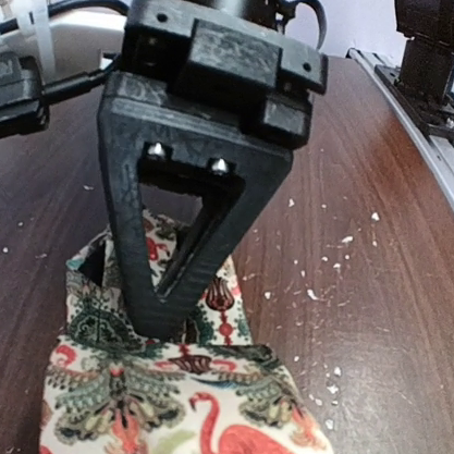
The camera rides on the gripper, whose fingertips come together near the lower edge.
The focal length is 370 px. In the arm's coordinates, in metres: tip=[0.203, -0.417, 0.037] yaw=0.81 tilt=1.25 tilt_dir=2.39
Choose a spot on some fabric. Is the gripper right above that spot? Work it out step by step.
Fabric: pixel (196, 416)
Spot straight below the gripper: (189, 440)
Error right in the image ≈ 0.003 m
Error up in the image ≈ -0.007 m, after correcting for the viewing angle (in raw pixels, the point is above the landing spot)
Image right, in the arm's axes = (cos(yaw), sin(yaw)) = (cos(0.81), sin(0.81)) = (0.689, 0.724)
Image up, in the arm's axes = (-sin(yaw), cos(yaw)) = (-0.724, 0.689)
Move = error right × image right + error up × image up = 0.003 × (0.689, 0.724) + (-0.007) × (-0.724, 0.689) = (0.007, -0.003) m
Goal = tip + move = (0.203, -0.417) + (0.007, -0.003) = (0.210, -0.420) m
Length of the move = √(0.007² + (-0.003)²) = 0.008 m
Lined up (within 0.02 m)? 0.008 < 0.02, so yes
